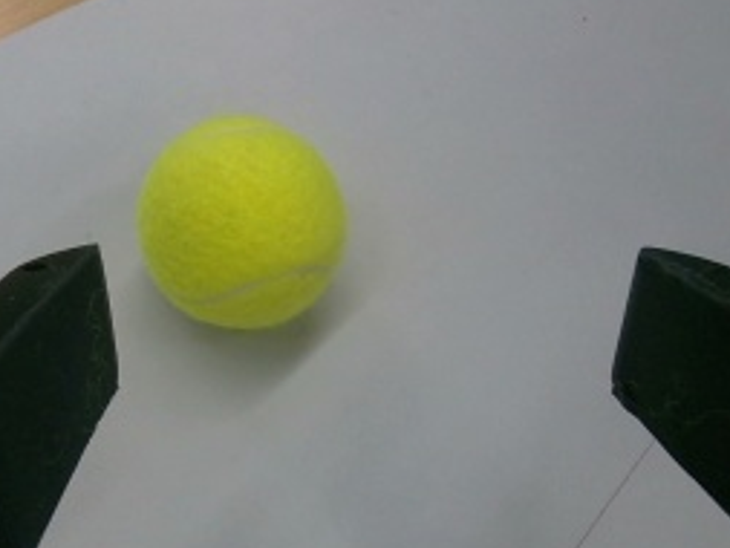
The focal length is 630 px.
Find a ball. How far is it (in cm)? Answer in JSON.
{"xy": [243, 220], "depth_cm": 17.2}
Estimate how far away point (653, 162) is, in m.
0.29
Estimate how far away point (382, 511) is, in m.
0.20
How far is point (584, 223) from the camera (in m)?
0.27
